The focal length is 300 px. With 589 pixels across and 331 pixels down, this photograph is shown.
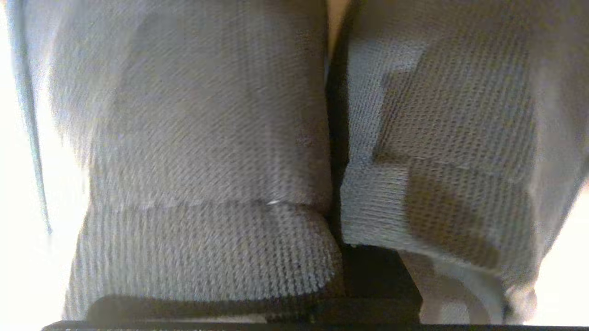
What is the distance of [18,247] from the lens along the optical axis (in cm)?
25.5

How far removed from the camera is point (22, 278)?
257 mm

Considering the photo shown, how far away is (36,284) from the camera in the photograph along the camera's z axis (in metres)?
0.252

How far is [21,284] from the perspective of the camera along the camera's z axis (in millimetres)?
258

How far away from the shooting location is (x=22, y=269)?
25.7 cm

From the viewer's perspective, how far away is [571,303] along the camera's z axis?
0.183 metres
